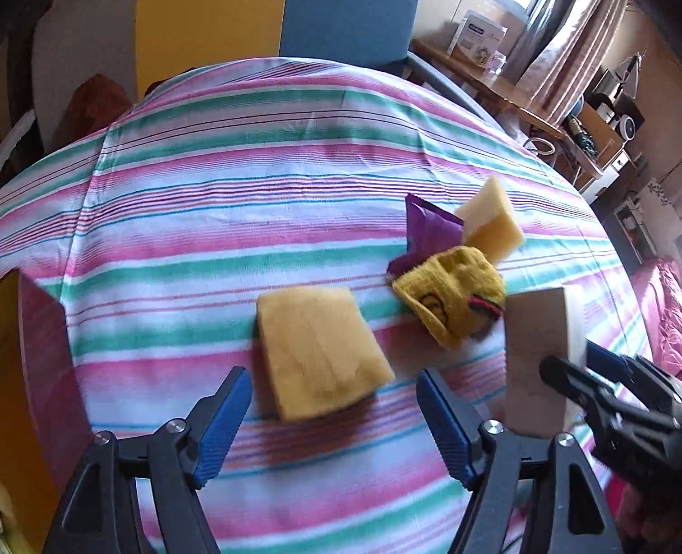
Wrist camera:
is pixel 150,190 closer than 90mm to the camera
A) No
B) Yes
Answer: A
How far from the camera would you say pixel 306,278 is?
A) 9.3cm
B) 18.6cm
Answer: B
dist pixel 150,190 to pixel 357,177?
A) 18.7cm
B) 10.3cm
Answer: A
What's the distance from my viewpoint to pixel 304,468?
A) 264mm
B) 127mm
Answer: B
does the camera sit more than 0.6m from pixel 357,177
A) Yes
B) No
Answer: B
